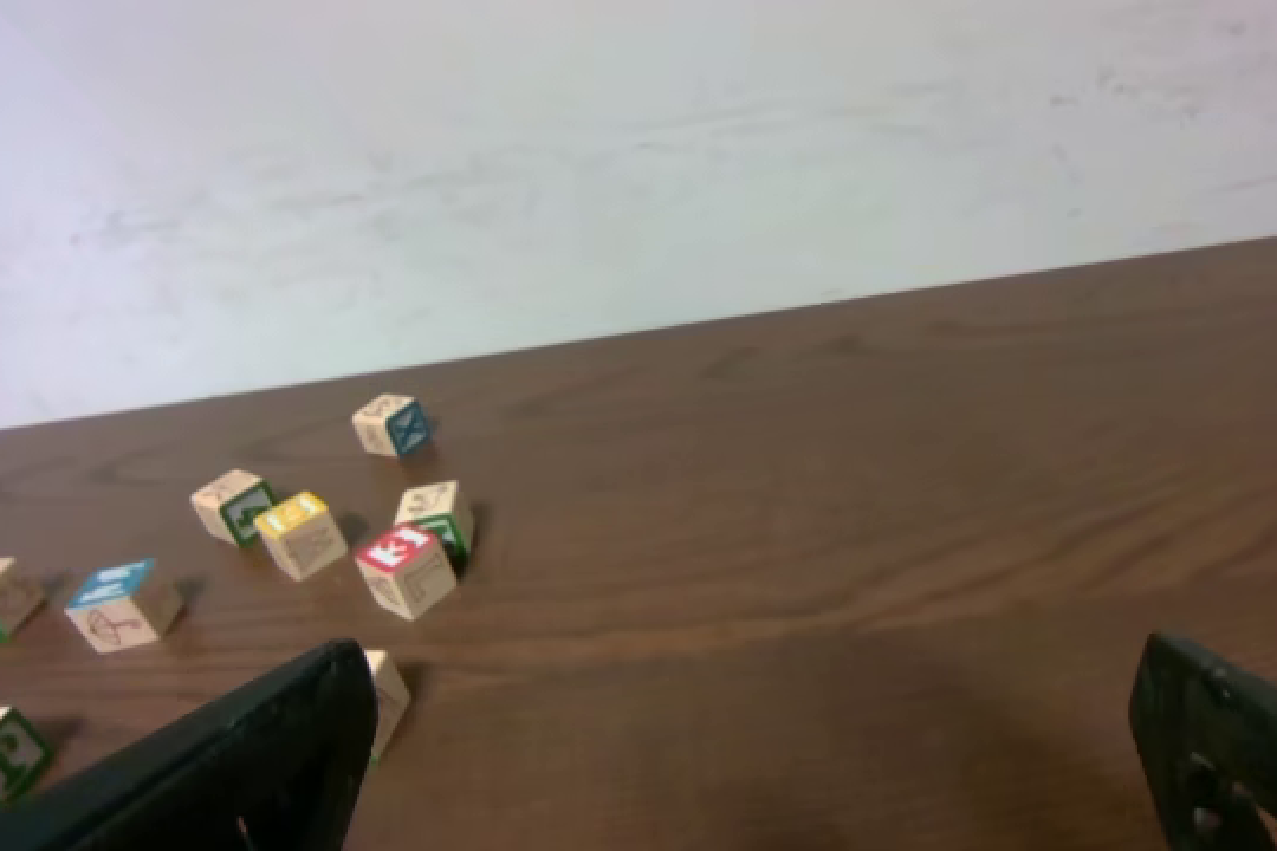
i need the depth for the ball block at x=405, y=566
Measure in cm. Around 35.1cm.
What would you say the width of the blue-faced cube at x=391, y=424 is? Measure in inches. I'd say 1.7in.
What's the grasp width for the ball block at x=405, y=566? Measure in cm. Something like 3.6cm.
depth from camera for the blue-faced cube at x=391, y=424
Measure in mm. Its depth is about 479mm.
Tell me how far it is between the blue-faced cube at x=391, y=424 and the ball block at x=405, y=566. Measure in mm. roughly 157mm
